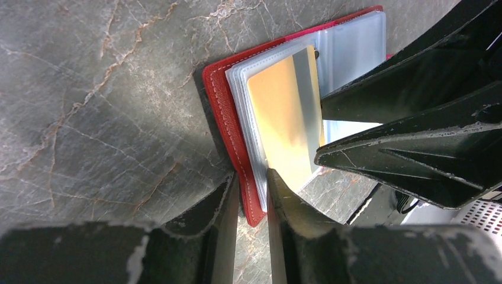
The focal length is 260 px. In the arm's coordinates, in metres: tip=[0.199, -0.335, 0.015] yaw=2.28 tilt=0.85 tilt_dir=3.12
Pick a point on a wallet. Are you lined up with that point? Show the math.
Wallet: pixel (218, 91)
Spot straight below the gripper: (251, 174)
Gap right in the image ~ -0.019 m
Gap up in the image ~ 0.048 m
Image right, in the arm's axes = (cos(yaw), sin(yaw)) = (cos(2.28), sin(2.28)) = (-0.651, 0.759)
Image up, in the arm's axes = (-sin(yaw), cos(yaw)) = (-0.759, -0.651)
Move = gap right * image right + gap up * image up = -0.019 * (-0.651, 0.759) + 0.048 * (-0.759, -0.651) = (-0.024, -0.046) m
Goal = tip + move = (0.199, -0.335) + (-0.024, -0.046) = (0.175, -0.381) m
Distance to move = sqrt((-0.024)**2 + (-0.046)**2) = 0.052 m
Lined up (within 0.02 m)? 0.052 >= 0.02, so no
